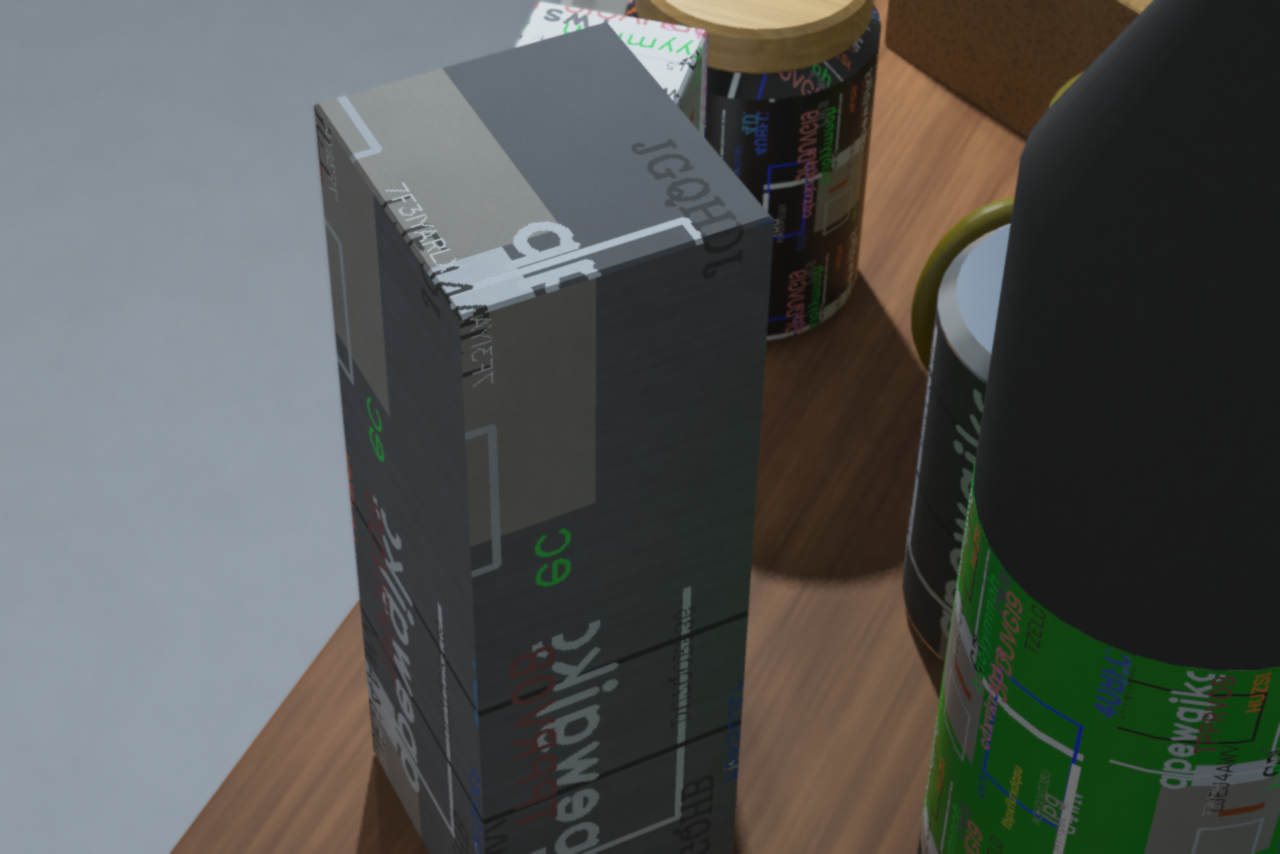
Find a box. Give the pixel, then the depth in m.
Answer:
(549, 446), 0.503 m

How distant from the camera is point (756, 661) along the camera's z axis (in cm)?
68.3

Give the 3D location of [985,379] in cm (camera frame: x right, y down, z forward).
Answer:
(8.2, -1.1, 60.8)

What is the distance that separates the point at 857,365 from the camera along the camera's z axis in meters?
0.767

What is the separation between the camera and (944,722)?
0.554 m

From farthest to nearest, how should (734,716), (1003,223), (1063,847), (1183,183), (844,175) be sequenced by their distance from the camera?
(844,175) → (1003,223) → (734,716) → (1063,847) → (1183,183)

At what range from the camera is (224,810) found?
0.646m

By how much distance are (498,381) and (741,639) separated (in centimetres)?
11.7

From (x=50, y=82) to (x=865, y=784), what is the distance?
1549 mm

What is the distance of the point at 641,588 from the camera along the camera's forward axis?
1.792 ft

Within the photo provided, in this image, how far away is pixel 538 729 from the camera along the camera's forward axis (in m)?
0.562

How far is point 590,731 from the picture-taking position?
571 millimetres

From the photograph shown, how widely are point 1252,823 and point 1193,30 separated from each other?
175 mm

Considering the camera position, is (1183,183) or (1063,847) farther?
(1063,847)

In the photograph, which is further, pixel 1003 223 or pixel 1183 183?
pixel 1003 223

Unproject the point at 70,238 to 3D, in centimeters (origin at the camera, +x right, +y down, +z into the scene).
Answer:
(-42.6, -14.1, 192.5)

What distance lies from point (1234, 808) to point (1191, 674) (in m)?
0.044

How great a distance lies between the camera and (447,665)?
22.02 inches
